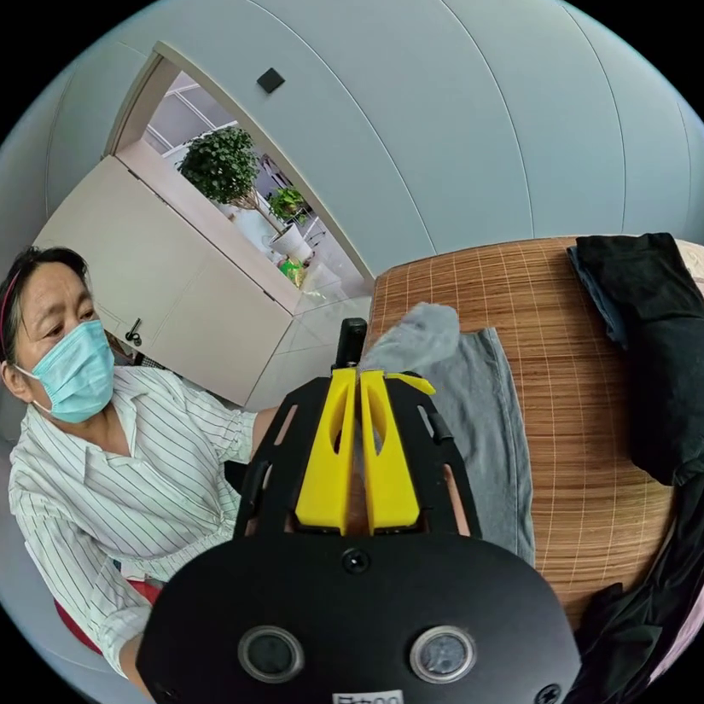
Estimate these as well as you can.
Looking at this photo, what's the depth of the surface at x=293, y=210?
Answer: The surface at x=293, y=210 is at a depth of 304.8 centimetres.
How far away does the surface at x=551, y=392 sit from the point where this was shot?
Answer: The camera is separated from the surface at x=551, y=392 by 35.5 centimetres.
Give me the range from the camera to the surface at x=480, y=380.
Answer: From the look of it, the surface at x=480, y=380 is 44.0 centimetres from the camera.
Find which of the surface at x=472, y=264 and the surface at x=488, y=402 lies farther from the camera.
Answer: Between the surface at x=472, y=264 and the surface at x=488, y=402, the more distant from the lens is the surface at x=472, y=264.
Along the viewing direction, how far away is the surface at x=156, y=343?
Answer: The estimated depth of the surface at x=156, y=343 from the camera is 138.9 centimetres.
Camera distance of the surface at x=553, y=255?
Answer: The surface at x=553, y=255 has a depth from the camera of 48.3 centimetres.
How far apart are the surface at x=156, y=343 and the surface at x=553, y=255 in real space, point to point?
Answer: A straight line from the surface at x=156, y=343 to the surface at x=553, y=255 would be 214.5 centimetres long.
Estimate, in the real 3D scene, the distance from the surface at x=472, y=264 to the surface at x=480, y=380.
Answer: As the crow flies, the surface at x=472, y=264 to the surface at x=480, y=380 is 36.1 centimetres.
